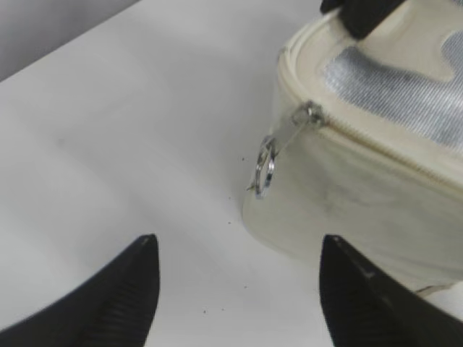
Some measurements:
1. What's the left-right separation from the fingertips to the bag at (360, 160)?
It's 5 centimetres right.
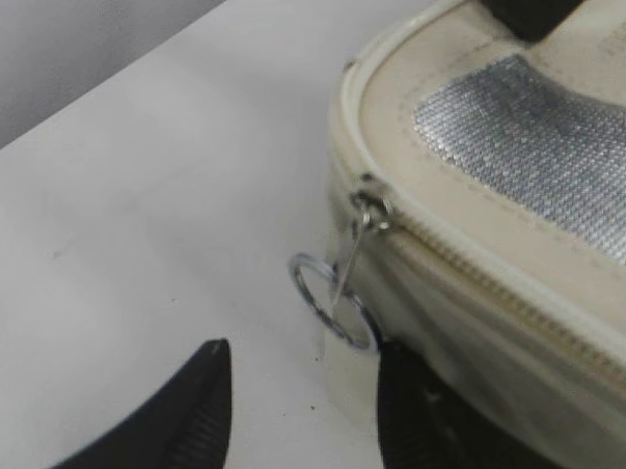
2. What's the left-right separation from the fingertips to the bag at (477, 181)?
It's 3 centimetres right.
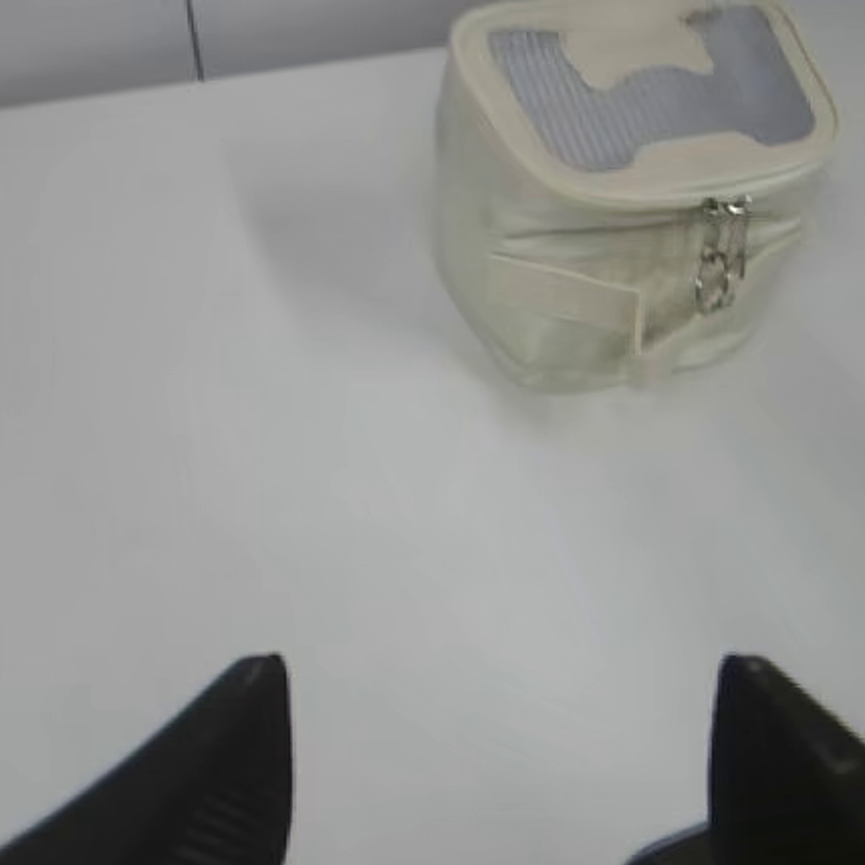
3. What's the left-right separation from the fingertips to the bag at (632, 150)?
It's 6 centimetres right.
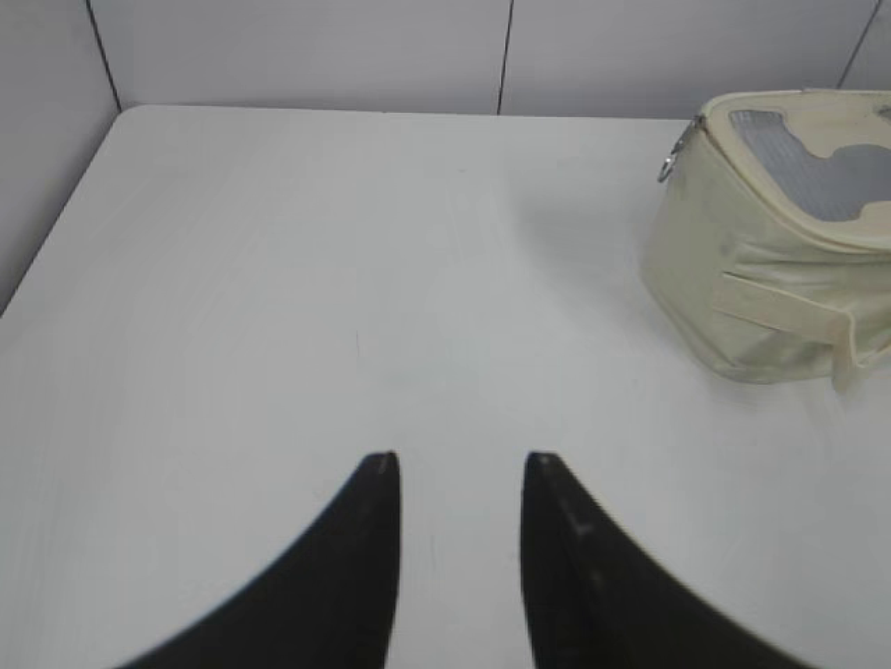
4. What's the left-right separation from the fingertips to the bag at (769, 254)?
It's 18 centimetres right.
